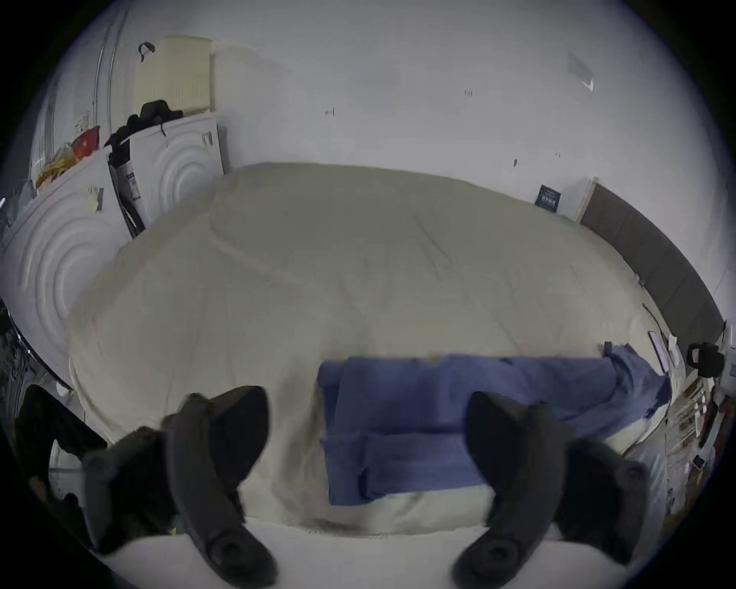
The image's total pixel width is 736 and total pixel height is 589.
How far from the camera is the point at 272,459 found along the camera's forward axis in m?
0.15

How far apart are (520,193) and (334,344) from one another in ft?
4.28

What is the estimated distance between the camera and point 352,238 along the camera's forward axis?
39.6 cm

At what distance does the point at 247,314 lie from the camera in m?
0.26

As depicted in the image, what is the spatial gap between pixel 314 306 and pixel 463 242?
33.8cm

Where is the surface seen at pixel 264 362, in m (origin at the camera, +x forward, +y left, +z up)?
(0.214, 0.114, -0.073)

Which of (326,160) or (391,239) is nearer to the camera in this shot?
(391,239)

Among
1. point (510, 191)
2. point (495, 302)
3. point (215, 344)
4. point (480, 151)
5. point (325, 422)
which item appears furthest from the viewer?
point (510, 191)

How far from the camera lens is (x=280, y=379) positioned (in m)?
0.20

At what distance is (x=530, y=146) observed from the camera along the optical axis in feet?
2.46

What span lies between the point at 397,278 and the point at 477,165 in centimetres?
100.2

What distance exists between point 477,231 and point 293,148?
100.7 centimetres

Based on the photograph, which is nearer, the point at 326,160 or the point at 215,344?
the point at 215,344

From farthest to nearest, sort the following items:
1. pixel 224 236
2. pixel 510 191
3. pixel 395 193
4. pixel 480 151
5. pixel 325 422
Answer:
pixel 510 191 → pixel 480 151 → pixel 395 193 → pixel 224 236 → pixel 325 422

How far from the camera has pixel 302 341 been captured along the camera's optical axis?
23.8cm

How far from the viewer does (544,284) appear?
35.7 cm

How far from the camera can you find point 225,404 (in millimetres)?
63

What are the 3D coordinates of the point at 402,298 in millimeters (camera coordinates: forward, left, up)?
(297, -47, -4)

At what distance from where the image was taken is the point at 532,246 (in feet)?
1.55

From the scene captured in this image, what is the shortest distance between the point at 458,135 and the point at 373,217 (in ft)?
2.67

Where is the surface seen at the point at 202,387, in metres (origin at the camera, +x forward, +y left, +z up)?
(0.180, 0.184, -0.102)

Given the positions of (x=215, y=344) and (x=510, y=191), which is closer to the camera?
(x=215, y=344)

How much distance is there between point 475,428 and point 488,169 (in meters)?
1.23
